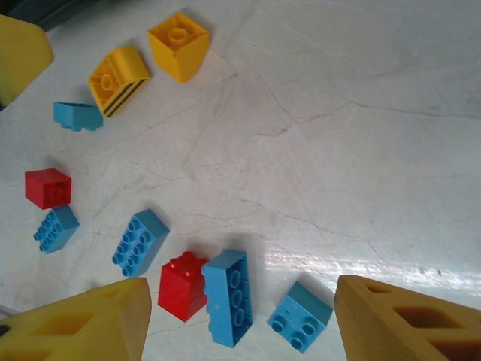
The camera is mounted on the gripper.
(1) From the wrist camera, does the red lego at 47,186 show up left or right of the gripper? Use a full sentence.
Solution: For alignment with the red lego at 47,186, the direction of travel is left.
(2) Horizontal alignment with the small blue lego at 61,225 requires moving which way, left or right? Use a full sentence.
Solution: To bring the tool in line with the small blue lego at 61,225, nudge it left.
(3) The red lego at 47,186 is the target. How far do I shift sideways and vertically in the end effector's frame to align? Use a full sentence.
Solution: The alignment correction needed for the red lego at 47,186 in gripper coordinates is 20.9 centimetres left and 7.3 centimetres down.
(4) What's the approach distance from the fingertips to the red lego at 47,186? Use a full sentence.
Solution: The forward offset of the red lego at 47,186 from the gripper's fingertips along the gripper's pointing direction is 21.6 centimetres.
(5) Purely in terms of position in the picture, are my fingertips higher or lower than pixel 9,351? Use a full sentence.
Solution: In the picture, the fingertips appear higher than pixel 9,351.
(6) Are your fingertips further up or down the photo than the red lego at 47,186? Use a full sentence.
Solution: The fingertips are further down in the photo.
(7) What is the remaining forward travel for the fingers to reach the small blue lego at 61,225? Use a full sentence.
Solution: The gripper's remaining advance to be level with the small blue lego at 61,225 is 21.0 centimetres.
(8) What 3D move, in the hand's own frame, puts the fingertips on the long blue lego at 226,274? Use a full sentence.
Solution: Measured from the fingertips in the end effector's frame, the long blue lego at 226,274 lies 1.0 centimetres left, 8.3 centimetres down and 9.6 centimetres forward.
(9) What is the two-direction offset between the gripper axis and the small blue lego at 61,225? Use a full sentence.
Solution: Aligning the claw with the small blue lego at 61,225 in gripper coordinates takes 20.3 centimetres left and 12.0 centimetres down.
